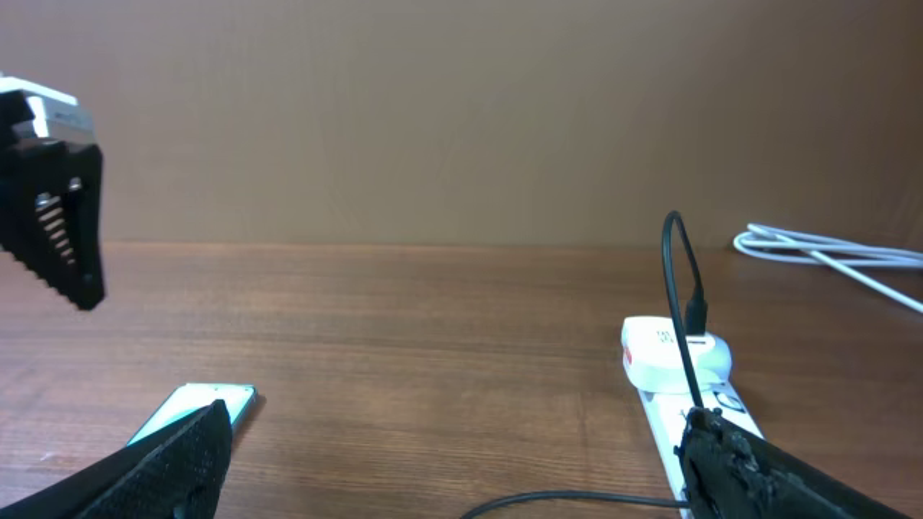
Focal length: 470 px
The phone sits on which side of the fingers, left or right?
left

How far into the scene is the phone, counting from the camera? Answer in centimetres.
37.0

